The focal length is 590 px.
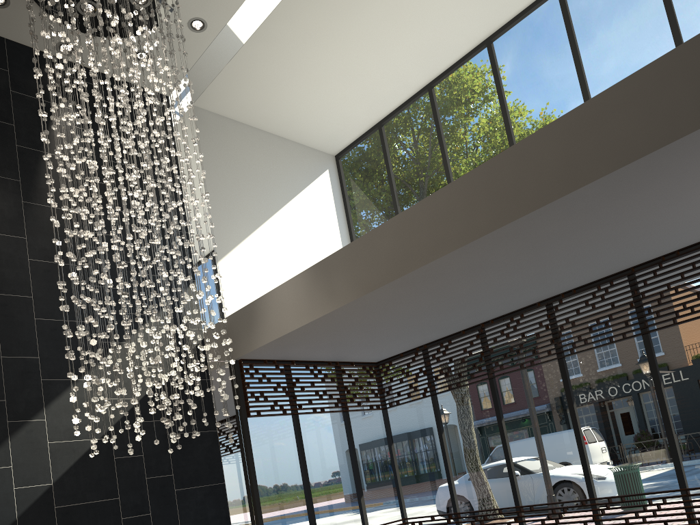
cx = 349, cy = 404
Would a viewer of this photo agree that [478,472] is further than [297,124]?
No

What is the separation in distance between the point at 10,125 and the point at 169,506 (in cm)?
383

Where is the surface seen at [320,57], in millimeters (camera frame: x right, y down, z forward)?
(-324, -3865, 6565)

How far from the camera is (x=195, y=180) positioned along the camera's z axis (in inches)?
266

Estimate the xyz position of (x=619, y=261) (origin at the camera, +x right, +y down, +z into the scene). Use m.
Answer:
(2.46, -1.30, 5.38)

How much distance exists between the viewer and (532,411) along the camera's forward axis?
6.50 meters

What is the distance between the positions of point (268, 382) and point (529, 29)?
4781mm

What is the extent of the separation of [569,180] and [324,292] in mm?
2370

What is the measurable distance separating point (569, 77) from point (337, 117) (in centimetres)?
294

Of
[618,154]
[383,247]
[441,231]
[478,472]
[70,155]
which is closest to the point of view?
[618,154]

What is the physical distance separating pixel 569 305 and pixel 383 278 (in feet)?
7.80

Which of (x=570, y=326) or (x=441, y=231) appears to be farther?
(x=570, y=326)

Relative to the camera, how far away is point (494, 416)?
6843 mm

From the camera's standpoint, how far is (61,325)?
17.6 feet

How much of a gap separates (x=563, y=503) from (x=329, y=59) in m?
5.52

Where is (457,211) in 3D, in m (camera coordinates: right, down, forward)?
(0.79, -1.42, 4.35)

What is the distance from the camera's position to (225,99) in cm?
698

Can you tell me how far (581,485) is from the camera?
20.1 feet

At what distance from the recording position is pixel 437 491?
7.47m

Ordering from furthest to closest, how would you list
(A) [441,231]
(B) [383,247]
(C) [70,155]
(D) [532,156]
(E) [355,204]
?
(E) [355,204], (C) [70,155], (B) [383,247], (A) [441,231], (D) [532,156]

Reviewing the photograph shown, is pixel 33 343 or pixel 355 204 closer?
pixel 33 343

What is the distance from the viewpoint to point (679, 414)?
5.45 m

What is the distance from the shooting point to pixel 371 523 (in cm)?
748
